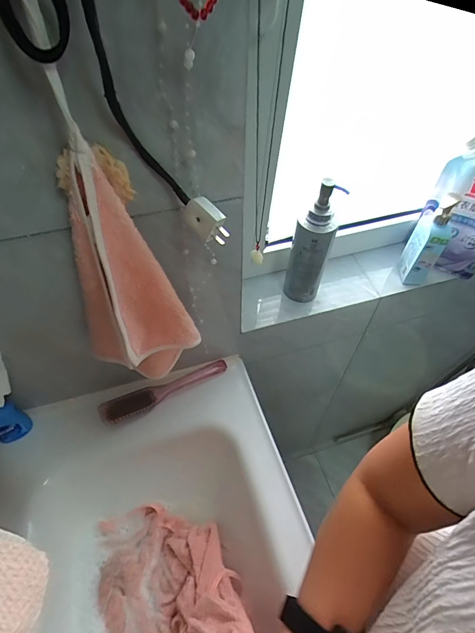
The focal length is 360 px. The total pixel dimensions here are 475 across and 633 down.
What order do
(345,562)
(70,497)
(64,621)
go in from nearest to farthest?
(345,562) < (64,621) < (70,497)

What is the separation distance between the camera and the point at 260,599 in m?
0.528

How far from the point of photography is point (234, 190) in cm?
43.0

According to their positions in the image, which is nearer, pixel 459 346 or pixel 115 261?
pixel 115 261

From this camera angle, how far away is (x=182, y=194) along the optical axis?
393 millimetres

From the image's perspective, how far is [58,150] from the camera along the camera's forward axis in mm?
329

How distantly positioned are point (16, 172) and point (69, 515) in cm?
55.2

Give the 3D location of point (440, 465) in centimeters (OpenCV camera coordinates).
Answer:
(15.5, 11.4, 27.8)

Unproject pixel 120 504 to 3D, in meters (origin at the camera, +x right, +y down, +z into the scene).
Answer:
(-0.209, 0.335, 0.649)

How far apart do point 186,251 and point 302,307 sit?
321mm

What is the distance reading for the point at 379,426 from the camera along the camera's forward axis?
1449mm

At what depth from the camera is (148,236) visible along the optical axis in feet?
1.452

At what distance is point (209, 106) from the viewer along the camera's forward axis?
0.349 meters

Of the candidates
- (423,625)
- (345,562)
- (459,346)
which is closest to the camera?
(423,625)

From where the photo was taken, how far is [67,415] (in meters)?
0.645

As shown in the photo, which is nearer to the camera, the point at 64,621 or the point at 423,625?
the point at 423,625

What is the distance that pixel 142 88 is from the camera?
1.048 ft

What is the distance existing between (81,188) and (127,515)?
57.1cm

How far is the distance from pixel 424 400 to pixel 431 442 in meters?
0.043

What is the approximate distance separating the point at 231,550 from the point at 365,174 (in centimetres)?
67.0

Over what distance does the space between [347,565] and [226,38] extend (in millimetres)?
484

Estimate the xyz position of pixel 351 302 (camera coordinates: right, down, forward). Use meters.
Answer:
(0.226, -0.028, 0.719)
